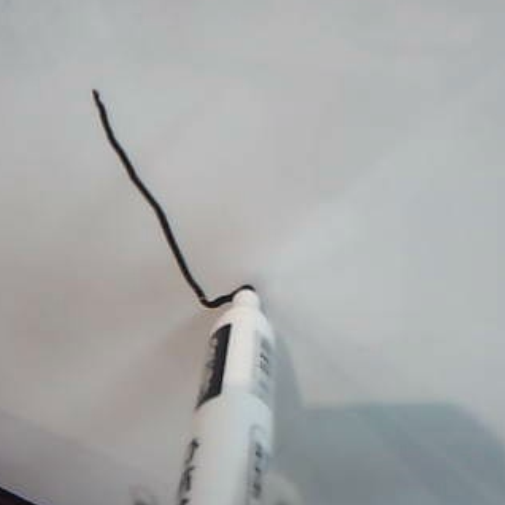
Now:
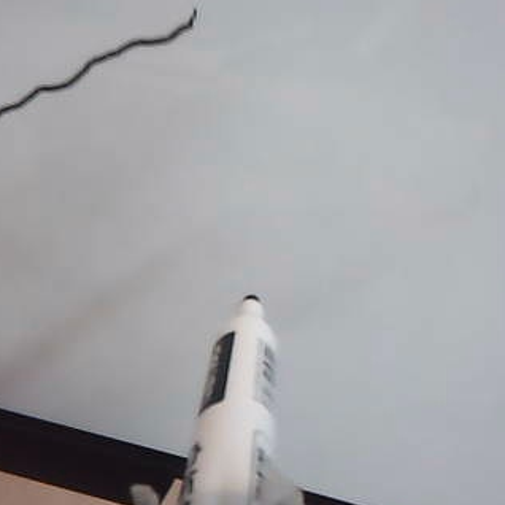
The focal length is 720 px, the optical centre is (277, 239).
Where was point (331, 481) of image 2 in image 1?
out of view
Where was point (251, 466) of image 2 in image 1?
moved
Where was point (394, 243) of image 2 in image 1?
out of view
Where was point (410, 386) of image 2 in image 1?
out of view
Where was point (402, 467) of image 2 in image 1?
out of view
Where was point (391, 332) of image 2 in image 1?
out of view
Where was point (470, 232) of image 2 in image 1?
out of view
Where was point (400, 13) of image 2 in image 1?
out of view
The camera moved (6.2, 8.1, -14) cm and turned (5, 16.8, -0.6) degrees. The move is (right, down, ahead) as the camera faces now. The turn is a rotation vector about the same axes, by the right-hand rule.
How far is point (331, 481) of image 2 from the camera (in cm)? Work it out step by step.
Match in image 1: out of view, so can't triangulate
Depth by eye ≈ 36.7 cm
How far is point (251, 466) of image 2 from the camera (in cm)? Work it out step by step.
Match in image 1: it moved, so can't triangulate
Depth by eye ≈ 10.8 cm
